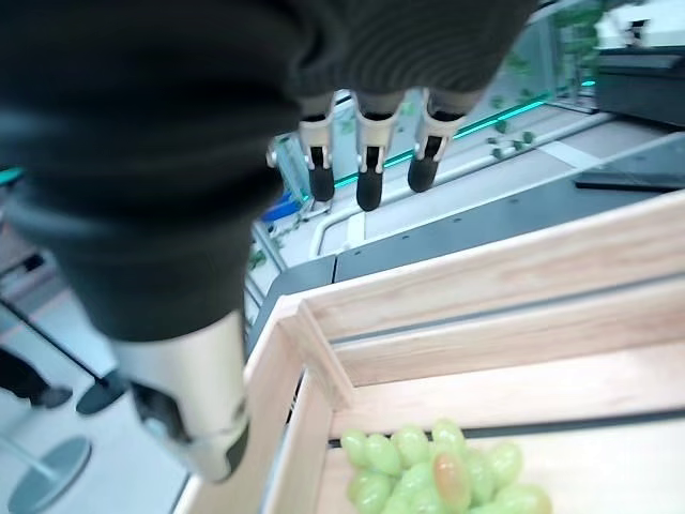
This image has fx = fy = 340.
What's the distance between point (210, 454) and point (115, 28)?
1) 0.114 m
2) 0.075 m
2) 0.075 m

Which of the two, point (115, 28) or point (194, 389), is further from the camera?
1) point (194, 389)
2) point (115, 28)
1) point (194, 389)

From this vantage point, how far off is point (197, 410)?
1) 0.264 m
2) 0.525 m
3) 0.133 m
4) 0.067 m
4) 0.067 m

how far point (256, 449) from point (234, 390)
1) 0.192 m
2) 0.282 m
1) 0.192 m

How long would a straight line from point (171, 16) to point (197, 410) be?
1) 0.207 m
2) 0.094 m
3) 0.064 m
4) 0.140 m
3) 0.064 m

